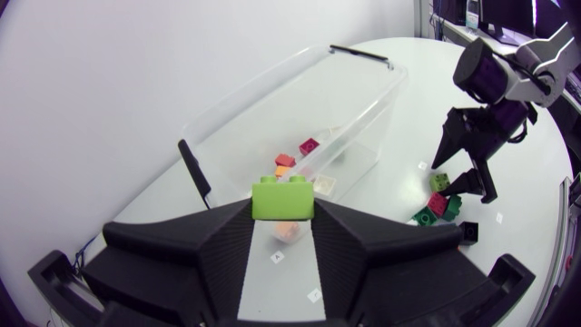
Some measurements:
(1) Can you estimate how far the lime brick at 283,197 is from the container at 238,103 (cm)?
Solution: Somewhere around 22.5 centimetres.
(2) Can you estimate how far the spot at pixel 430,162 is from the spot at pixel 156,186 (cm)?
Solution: Somewhere around 63.0 centimetres.
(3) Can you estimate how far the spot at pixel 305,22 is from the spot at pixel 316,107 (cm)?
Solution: Somewhere around 37.3 centimetres.
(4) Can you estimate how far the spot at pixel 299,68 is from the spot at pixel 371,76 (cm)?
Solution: Somewhere around 12.2 centimetres.
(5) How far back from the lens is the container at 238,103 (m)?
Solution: About 0.296 metres from the camera.
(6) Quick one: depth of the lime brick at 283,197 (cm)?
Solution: Maybe 10.1 centimetres.
